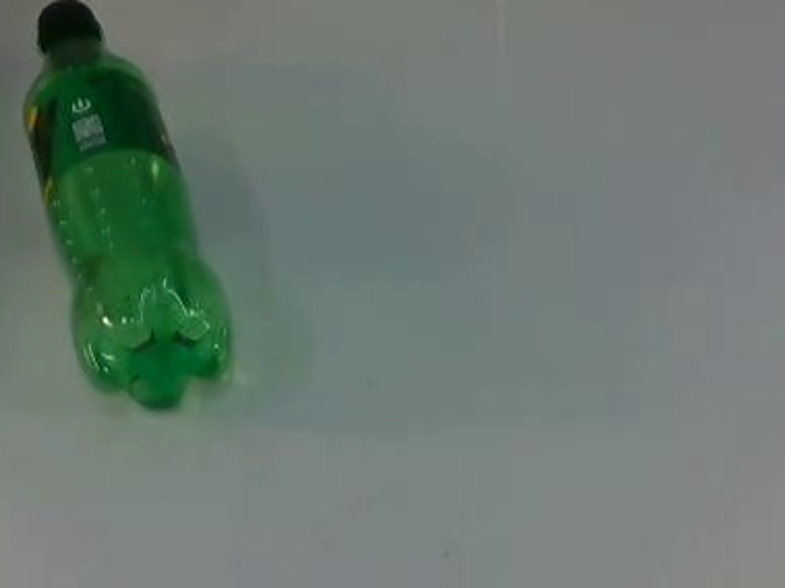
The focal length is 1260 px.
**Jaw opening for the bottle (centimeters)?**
6 cm

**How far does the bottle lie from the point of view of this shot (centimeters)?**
48 cm

